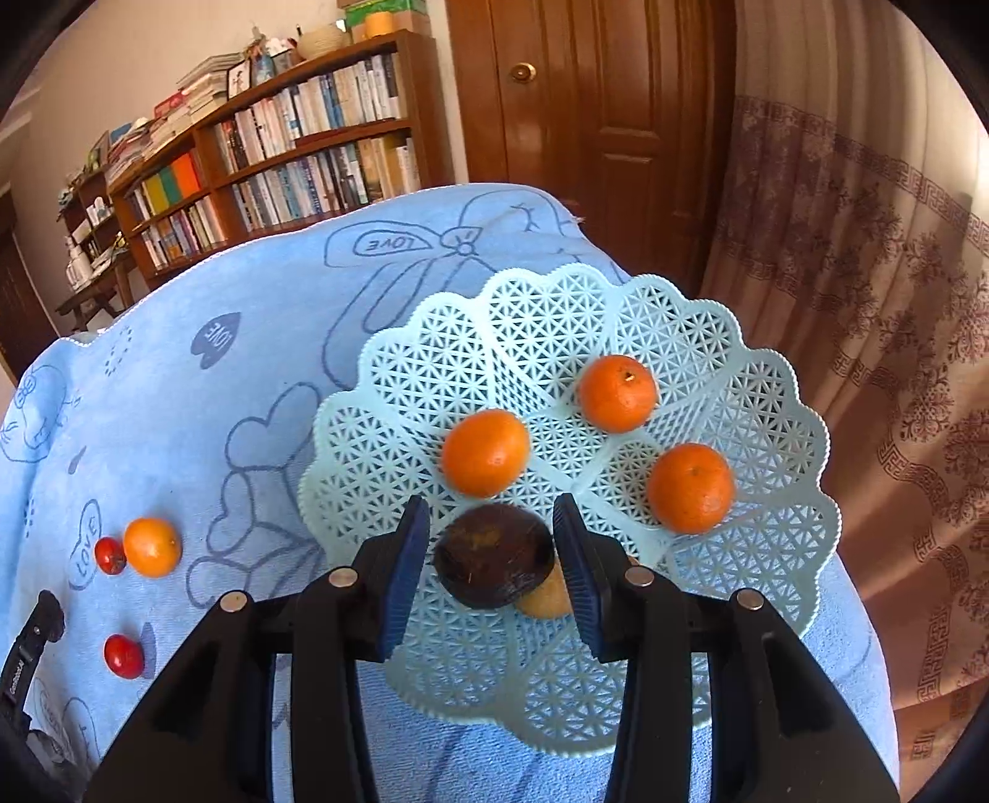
Query: Starting at the dark brown fruit located at (492, 556) in the picture, would you move down or up to reach the pale blue lattice basket located at (513, 346)?
A) down B) up
Result: B
Query: if the fingers only open to 3 in, is the orange located at (486, 453) too wide for them?
A) Yes B) No
Result: B
Query: Benchmarked against the pale blue lattice basket located at (513, 346), is the dark brown fruit located at (492, 556) farther or closer from the viewer's standpoint?
A) farther B) closer
Result: B
